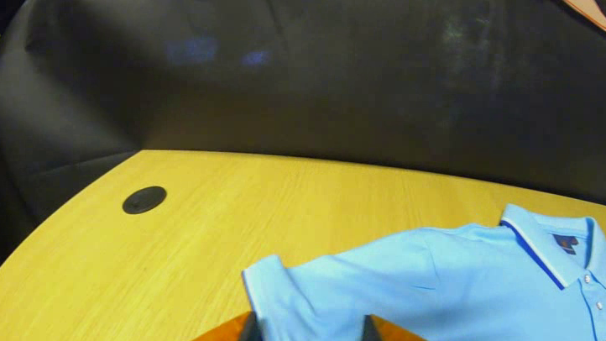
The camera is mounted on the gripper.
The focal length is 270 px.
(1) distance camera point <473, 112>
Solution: 23.4 centimetres.
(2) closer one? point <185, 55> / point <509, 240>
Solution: Point <509, 240>.
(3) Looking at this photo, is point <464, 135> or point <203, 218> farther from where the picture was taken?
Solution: Point <464, 135>.
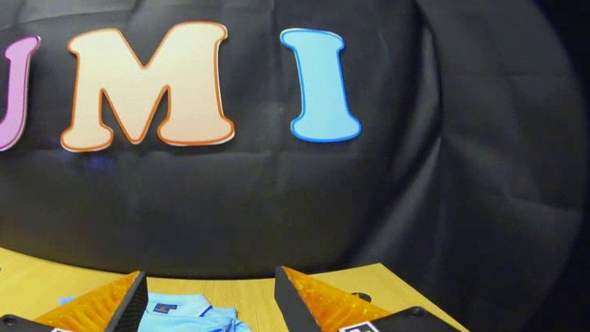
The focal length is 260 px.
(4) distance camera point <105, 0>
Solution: 34.1 centimetres.
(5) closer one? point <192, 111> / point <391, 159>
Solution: Point <192, 111>.
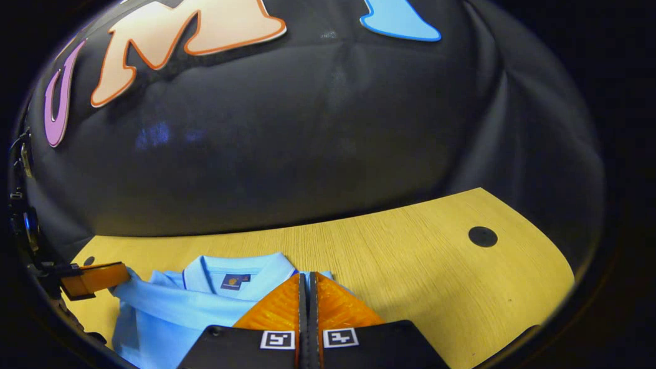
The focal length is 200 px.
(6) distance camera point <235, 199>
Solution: 29.0 centimetres.
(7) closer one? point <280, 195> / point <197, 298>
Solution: Point <197, 298>.
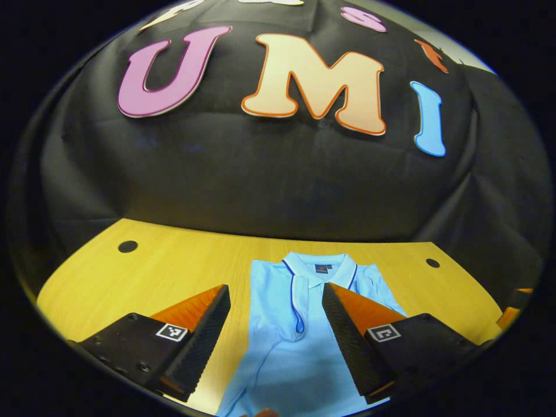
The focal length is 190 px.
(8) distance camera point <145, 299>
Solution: 20.4 centimetres.
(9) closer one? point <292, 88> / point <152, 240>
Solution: Point <292, 88>.
